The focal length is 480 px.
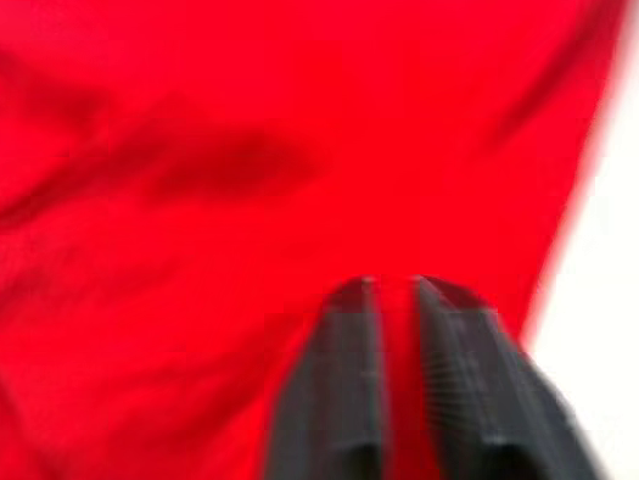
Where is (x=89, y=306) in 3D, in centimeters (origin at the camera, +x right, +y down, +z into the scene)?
(-5.3, 1.5, 11.3)

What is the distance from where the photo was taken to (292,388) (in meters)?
0.07

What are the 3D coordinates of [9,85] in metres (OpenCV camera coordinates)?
(-0.081, -0.040, 0.128)

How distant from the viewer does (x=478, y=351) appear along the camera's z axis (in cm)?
6.6

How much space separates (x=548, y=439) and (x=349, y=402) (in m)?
0.03

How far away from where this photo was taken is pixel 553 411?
5.9 cm

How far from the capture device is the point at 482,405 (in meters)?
0.06

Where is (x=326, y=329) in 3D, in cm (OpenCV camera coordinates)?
(0.1, 1.4, 7.4)

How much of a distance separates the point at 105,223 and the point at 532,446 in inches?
4.10

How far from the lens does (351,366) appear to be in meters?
0.07

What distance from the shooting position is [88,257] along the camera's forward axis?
4.58 inches

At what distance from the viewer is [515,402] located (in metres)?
0.06

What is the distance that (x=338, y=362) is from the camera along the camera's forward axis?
0.07 metres

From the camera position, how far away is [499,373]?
0.06m
